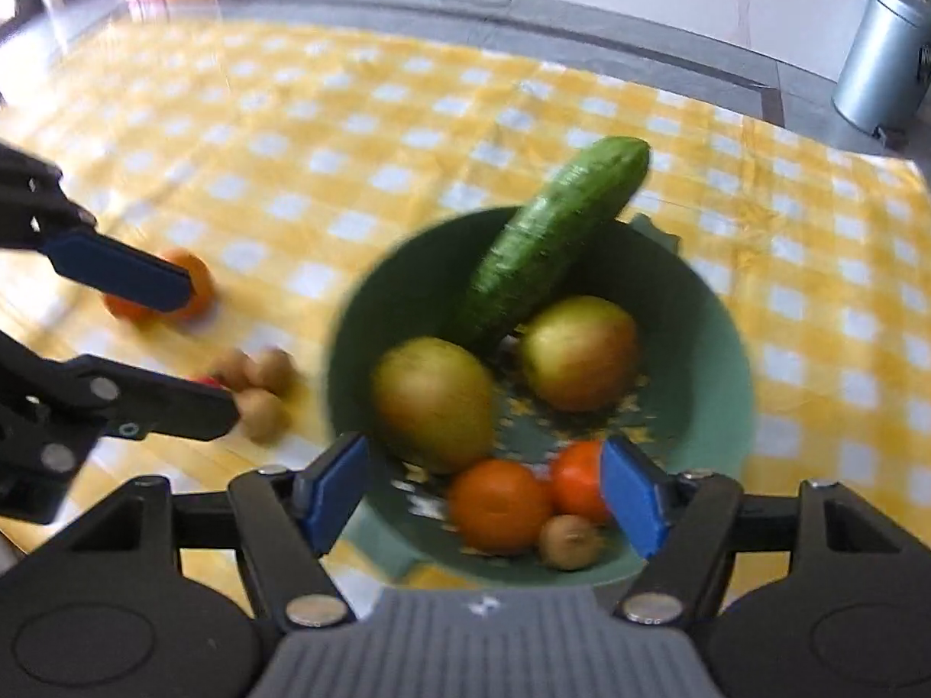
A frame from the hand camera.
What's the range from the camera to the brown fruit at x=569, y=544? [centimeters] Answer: It's about 23.8 cm away.
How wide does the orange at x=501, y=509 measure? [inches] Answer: 1.8 in, roughly.
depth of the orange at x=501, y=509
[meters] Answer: Roughly 0.247 m from the viewpoint.
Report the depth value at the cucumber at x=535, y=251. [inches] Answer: Around 10.8 in.
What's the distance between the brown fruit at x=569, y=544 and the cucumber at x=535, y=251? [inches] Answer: Around 5.4 in, point to point.
